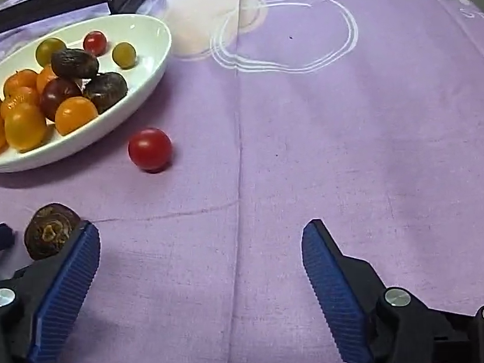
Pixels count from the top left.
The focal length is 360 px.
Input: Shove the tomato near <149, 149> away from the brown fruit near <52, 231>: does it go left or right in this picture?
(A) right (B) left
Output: A
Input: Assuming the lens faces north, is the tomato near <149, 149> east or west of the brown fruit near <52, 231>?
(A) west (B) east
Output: B
